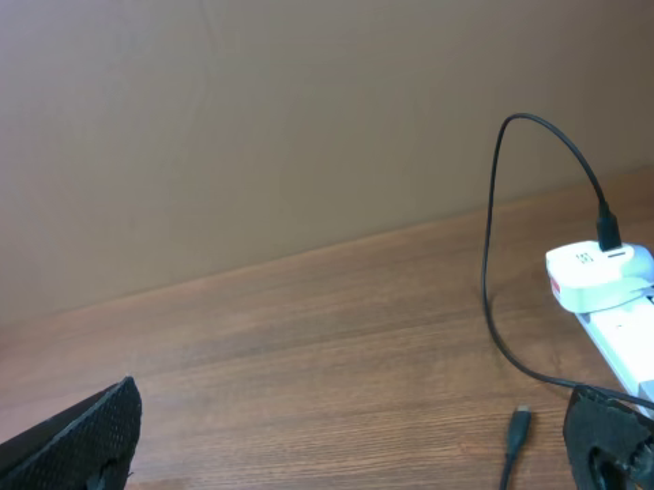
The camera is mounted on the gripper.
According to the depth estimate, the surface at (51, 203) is 0.706 m from the camera.
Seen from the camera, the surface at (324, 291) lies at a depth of 0.538 m.
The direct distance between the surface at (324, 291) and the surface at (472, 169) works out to 0.254 m.
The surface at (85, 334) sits 0.685 m from the camera.
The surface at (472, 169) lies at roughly 0.578 m from the camera.
